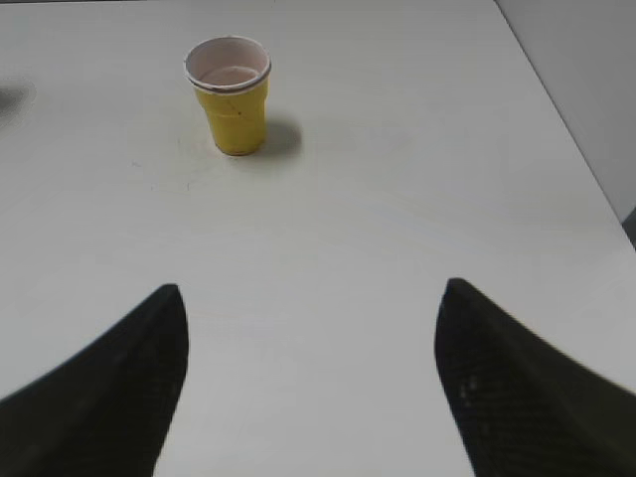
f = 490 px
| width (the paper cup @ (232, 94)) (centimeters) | 5.7 |
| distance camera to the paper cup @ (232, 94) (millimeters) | 381 |
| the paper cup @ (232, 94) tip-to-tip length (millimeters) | 98 |
